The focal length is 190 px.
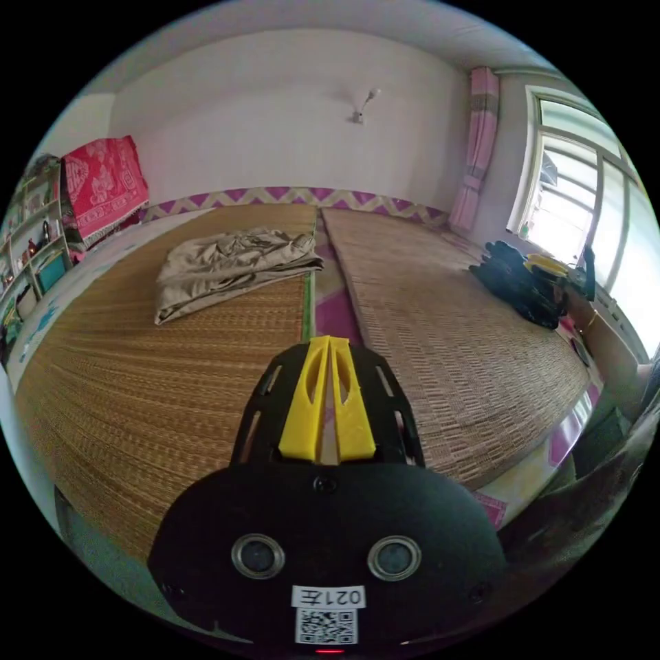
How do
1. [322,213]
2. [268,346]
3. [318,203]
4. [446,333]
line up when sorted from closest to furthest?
[268,346] → [446,333] → [322,213] → [318,203]

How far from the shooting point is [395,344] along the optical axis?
313 mm

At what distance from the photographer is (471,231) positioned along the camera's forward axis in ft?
4.600

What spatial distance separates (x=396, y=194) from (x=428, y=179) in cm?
38.7

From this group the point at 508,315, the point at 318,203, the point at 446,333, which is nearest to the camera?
the point at 446,333

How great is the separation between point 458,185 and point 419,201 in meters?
0.510

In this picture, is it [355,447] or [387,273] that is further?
[387,273]

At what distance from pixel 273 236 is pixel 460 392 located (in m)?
0.588

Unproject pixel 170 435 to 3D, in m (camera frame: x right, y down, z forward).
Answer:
(-0.180, 0.111, 0.153)

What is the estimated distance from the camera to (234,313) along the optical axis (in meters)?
0.312

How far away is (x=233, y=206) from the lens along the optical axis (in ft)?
4.352

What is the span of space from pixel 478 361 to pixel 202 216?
1.707 m

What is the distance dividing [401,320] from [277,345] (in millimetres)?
235

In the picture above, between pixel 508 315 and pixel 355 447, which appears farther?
pixel 508 315

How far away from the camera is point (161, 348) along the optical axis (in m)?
0.235

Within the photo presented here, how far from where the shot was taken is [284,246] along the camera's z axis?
1.328 ft

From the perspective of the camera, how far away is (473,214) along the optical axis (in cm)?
131.1

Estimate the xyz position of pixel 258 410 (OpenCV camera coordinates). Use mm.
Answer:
(-31, 31, 74)

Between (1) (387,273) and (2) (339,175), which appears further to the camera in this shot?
(2) (339,175)

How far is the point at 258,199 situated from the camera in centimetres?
140.8

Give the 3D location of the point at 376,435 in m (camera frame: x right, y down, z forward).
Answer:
(0.016, 0.037, 0.065)

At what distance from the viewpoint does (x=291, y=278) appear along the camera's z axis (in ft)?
1.349

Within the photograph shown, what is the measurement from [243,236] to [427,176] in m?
1.903
